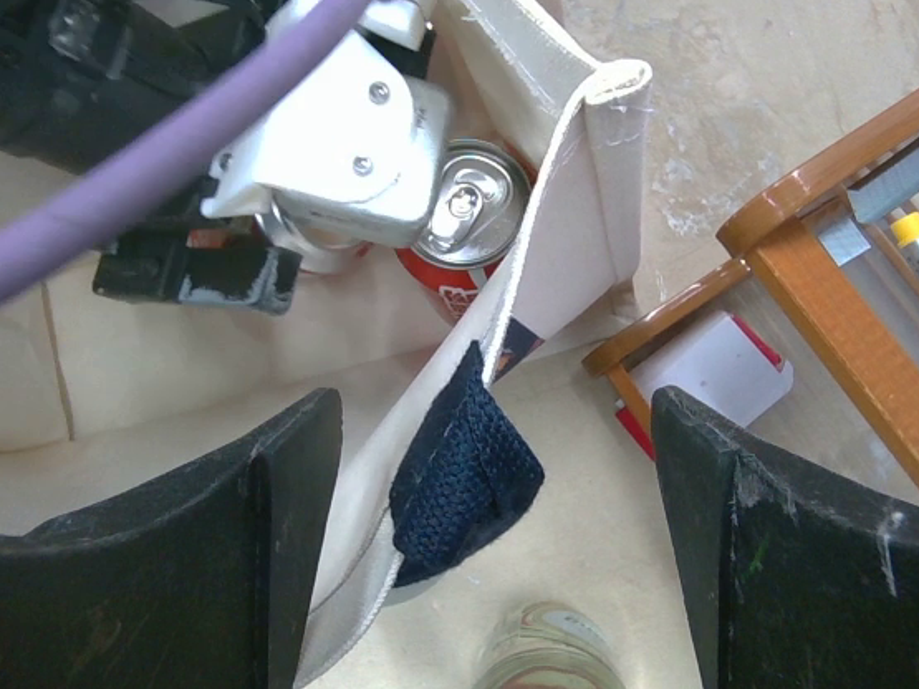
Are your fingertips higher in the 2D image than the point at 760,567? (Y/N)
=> Y.
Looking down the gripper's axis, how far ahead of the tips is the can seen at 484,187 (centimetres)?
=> 12.3 centimetres.
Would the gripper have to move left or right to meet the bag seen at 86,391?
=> From what I can see, left.
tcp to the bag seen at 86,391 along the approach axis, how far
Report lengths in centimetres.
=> Roughly 12.0 centimetres ahead of the tips.
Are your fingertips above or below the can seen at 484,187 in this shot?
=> The fingertips appear below the can seen at 484,187 in the shot.
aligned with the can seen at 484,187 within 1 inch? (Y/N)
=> N
